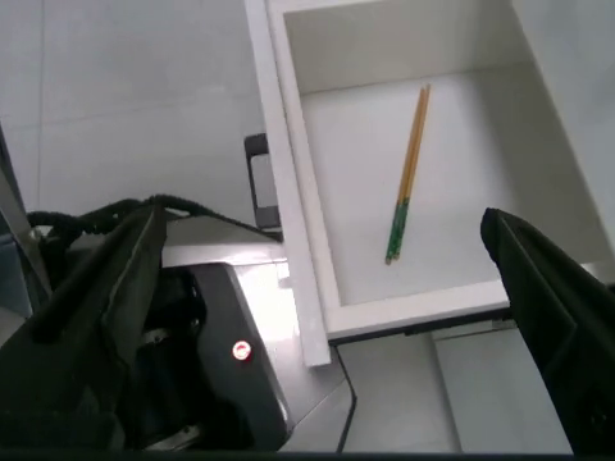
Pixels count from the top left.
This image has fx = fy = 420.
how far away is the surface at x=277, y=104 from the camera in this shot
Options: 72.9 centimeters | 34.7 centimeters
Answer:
34.7 centimeters
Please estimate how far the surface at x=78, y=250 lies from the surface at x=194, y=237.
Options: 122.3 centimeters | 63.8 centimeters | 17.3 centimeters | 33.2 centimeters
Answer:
17.3 centimeters
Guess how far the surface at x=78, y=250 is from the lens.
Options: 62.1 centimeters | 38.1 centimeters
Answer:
62.1 centimeters
